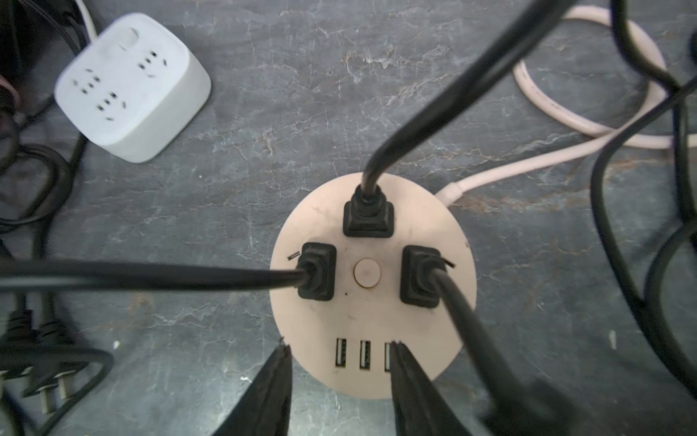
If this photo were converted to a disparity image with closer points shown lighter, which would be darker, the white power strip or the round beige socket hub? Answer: The white power strip.
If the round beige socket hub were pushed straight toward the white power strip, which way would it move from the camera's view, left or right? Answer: Left.
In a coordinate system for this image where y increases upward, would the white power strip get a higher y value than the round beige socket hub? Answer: Yes.
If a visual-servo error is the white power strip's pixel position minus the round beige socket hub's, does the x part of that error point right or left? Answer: Left.
